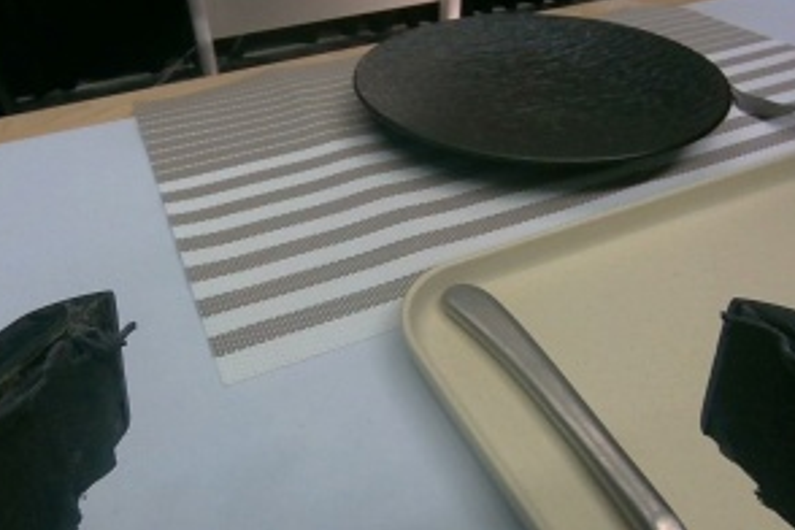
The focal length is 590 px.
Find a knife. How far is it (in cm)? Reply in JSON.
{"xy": [477, 312], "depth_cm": 21.7}
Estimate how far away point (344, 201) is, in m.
0.289
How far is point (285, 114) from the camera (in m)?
0.366
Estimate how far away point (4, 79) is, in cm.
135.1
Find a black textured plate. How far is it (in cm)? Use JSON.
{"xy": [525, 87], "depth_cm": 36.1}
